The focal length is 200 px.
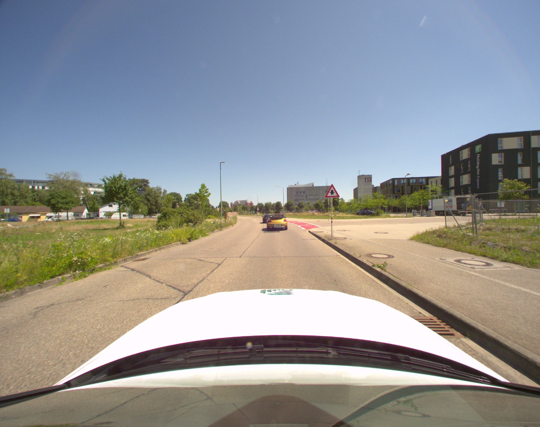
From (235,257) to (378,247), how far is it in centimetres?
511

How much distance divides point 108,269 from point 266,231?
1151 cm

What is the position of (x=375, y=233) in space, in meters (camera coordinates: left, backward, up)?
(-5.73, -11.42, -1.20)

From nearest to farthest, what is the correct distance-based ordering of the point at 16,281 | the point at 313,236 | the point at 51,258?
the point at 16,281 < the point at 51,258 < the point at 313,236

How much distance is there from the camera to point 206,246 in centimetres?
958

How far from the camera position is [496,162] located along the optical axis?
1615 inches

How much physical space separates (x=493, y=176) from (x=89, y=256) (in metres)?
61.8

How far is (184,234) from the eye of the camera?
39.0 ft

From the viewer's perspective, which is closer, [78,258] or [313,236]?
[78,258]

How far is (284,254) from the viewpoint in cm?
721

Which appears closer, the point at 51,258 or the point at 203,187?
the point at 51,258

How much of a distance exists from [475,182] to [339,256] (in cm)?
5800

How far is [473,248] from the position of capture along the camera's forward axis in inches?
244

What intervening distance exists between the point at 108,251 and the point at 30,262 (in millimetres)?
1627

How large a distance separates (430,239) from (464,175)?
2254 inches

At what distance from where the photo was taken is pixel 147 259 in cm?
724

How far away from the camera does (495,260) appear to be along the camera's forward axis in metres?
5.16

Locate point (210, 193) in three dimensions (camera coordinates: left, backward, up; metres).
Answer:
(8.73, -27.66, 2.54)

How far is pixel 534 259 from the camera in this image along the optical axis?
15.9 ft

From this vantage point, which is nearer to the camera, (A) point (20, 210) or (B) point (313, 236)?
(B) point (313, 236)

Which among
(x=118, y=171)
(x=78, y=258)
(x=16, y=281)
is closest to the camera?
(x=16, y=281)

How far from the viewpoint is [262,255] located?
721cm

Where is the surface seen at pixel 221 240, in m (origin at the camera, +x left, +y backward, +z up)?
(3.10, -12.02, -1.62)
